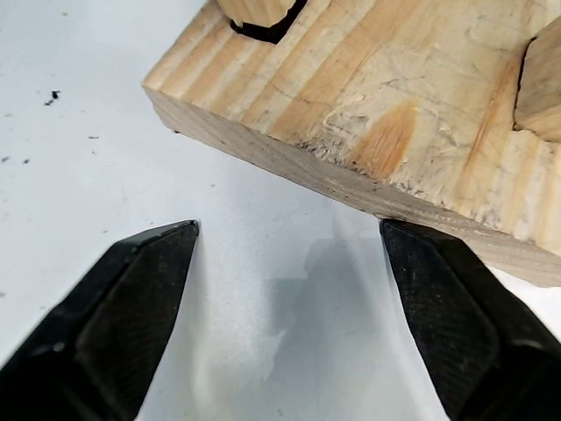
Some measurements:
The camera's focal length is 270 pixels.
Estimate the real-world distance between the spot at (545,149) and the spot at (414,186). 4.7 cm.
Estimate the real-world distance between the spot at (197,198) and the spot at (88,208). 4.3 cm.
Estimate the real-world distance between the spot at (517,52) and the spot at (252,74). 9.6 cm.
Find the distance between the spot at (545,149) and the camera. 8.4 cm.
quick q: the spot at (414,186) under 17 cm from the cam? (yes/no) Yes.
